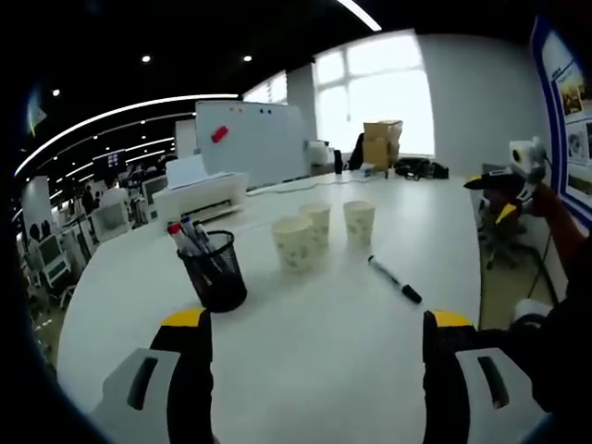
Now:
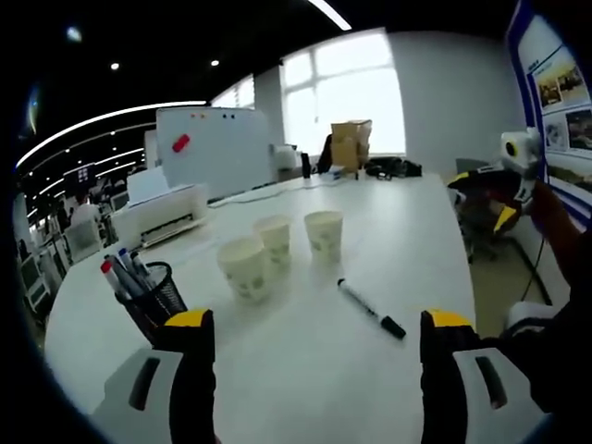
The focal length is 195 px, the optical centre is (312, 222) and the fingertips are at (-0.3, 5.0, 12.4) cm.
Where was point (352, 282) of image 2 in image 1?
[381, 259]
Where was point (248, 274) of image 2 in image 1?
[298, 244]
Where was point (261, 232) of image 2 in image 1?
[306, 213]
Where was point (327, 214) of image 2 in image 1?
[362, 203]
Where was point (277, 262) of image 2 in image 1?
[317, 241]
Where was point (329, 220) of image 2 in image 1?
[364, 208]
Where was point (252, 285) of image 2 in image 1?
[301, 254]
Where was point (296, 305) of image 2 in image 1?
[333, 275]
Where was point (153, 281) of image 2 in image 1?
[212, 246]
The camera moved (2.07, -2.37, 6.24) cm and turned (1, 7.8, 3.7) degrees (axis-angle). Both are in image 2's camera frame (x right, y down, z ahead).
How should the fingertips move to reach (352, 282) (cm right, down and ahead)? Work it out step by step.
Same point in image 1: (381, 259)
Lens distortion: small
With the camera's turn undone = (381, 259) rotated by (-1, -7.8, -3.7) degrees = (355, 258)
Disparity in y = 258 - 282 = -24 px
Pixels from centre = 258 - 222 = 36 px
Depth = (focal length * move down - pixels from centre * move ahead) / disparity = (195 * (-2.37) - 36 * 6.24) / (-24) = (-462.15 - 224.64) / (-24) = -686.79 / (-24) = 28.6 cm
Right of the camera ≈ 6.2 cm
Down from the camera ≈ 9.2 cm
From the fingertips = (right, down, depth) - fingertips = (6.2, 9.2, 28.6) - (-0.3, 5.0, 12.4) = (6.5, 4.2, 16.2) cm
Would the fingertips close on that exact spot? no
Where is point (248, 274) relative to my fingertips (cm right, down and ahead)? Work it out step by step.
Same point in image 1: (298, 244)
Lens distortion: too large to triangulate
Depth by eye ≈ 24.0 cm
Right of the camera ≈ -8.4 cm
Down from the camera ≈ 6.7 cm
From the fingertips = (right, down, depth) - fingertips = (-8.4, 6.7, 24.0) - (-0.3, 5.0, 12.4) = (-8.1, 1.7, 11.6) cm
Would the fingertips close on that exact spot? no
